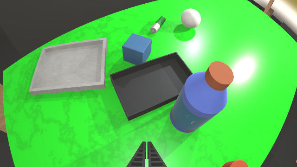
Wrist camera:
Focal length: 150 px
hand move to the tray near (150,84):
1 cm to the right / 1 cm up / 16 cm forward
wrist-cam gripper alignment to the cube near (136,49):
2 cm to the left / 8 cm up
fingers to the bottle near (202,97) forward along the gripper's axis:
3 cm
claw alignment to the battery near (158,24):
3 cm to the right / 14 cm up
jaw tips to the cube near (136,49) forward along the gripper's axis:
17 cm
